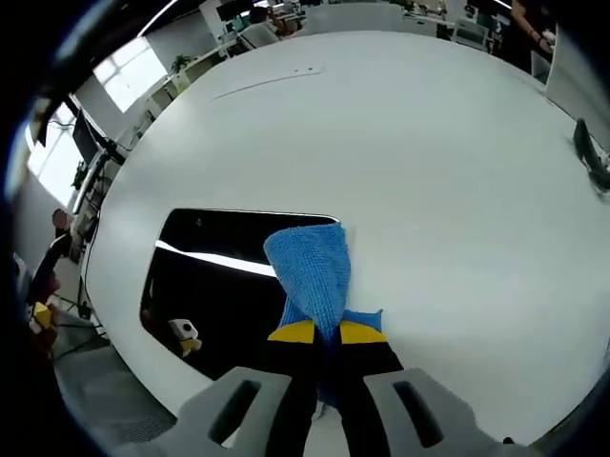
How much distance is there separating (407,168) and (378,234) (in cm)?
7.1

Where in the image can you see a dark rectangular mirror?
(220,276)

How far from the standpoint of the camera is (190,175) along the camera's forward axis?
228mm

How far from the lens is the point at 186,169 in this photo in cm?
23.7

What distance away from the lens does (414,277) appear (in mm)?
126

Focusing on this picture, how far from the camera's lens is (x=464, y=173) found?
0.480ft

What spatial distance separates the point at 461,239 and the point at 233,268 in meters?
0.185

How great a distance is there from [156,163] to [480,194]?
0.494 m

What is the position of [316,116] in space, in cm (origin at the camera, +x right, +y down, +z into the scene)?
(0.1, -14.1, 21.6)

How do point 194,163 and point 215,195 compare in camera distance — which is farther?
point 194,163

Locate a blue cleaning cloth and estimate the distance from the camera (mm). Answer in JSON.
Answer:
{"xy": [313, 276], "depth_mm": 101}

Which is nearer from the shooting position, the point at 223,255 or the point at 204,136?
the point at 223,255

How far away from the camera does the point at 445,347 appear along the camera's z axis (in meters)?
0.100

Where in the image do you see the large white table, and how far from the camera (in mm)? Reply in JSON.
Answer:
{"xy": [429, 162], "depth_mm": 159}

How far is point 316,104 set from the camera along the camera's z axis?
22.9 centimetres

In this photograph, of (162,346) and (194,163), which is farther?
(194,163)

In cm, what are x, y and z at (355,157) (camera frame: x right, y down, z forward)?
(3.7, -7.0, 17.8)

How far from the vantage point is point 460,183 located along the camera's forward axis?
14.4cm

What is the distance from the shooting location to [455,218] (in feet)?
0.441

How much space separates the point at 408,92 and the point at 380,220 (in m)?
0.212
